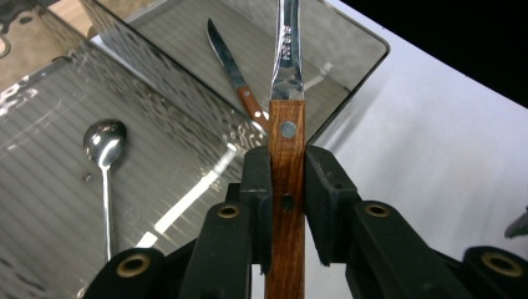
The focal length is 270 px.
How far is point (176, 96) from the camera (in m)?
0.26
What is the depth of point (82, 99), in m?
0.27
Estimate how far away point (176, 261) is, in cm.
6.4
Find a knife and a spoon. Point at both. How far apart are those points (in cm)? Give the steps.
Knife: pixel (284, 277), depth ~ 9.3 cm
Spoon: pixel (105, 135), depth ~ 24.7 cm
Gap across the image ~ 16.3 cm
Depth gap = 24.7 - 9.3 = 15.4 cm
Distance = sqrt(gap across the image**2 + depth gap**2) = sqrt(16.3**2 + 15.4**2) = 22.4 cm
